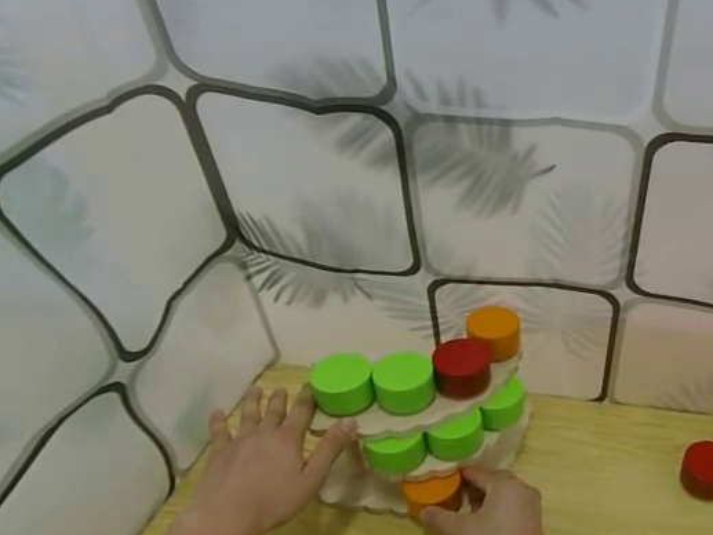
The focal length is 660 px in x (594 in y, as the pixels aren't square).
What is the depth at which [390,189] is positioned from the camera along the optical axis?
587 millimetres

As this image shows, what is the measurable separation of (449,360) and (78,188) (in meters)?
0.32

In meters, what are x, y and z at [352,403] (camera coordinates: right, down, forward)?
(-0.003, 0.133, 0.605)

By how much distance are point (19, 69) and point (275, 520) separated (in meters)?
0.38

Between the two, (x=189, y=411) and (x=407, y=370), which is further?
(x=189, y=411)

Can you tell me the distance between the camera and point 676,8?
39.8cm

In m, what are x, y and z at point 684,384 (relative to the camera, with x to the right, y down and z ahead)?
(0.340, 0.139, 0.643)

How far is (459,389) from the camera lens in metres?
0.60

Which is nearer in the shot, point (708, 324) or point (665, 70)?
point (665, 70)

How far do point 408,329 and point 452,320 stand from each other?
50 mm

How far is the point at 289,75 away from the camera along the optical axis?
0.54 metres

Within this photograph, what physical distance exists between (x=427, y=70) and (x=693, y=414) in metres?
0.50

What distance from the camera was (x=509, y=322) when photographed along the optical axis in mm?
624

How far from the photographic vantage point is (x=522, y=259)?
0.60 metres

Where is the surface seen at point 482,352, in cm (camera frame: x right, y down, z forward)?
(11.4, 8.7, 60.8)

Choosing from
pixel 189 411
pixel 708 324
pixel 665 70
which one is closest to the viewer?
pixel 665 70

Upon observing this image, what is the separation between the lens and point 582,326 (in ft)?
2.10

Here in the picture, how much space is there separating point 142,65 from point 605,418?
0.56 m

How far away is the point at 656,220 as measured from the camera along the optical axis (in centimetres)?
52.1

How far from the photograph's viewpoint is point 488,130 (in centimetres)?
51.7

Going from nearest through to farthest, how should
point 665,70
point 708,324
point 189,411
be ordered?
1. point 665,70
2. point 708,324
3. point 189,411

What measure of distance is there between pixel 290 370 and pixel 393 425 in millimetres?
259

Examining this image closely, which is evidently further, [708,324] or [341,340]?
[341,340]
